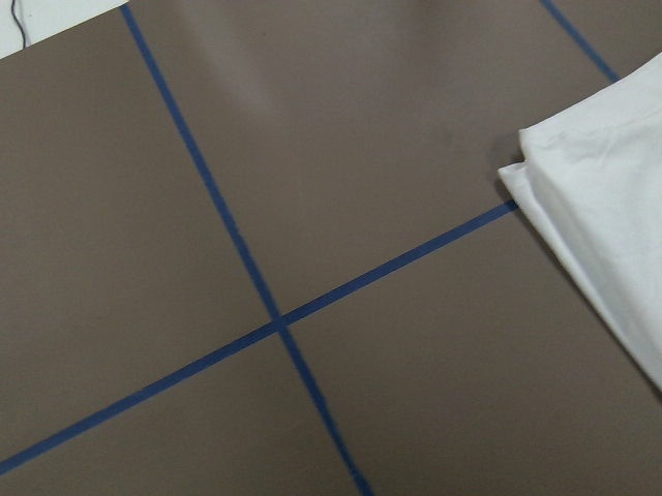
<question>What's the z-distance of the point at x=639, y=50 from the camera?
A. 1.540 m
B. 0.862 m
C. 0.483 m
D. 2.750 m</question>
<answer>C. 0.483 m</answer>
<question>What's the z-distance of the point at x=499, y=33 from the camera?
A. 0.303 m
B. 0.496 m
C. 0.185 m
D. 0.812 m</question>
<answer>B. 0.496 m</answer>
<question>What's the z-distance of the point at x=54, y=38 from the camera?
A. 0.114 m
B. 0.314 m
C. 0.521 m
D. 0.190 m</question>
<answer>C. 0.521 m</answer>
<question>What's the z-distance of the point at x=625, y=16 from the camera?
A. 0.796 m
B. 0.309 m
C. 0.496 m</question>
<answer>C. 0.496 m</answer>
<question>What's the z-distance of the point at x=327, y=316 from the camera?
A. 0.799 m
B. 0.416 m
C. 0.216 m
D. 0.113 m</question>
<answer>B. 0.416 m</answer>
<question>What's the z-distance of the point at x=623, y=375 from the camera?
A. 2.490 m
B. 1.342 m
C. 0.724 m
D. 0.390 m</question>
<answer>D. 0.390 m</answer>
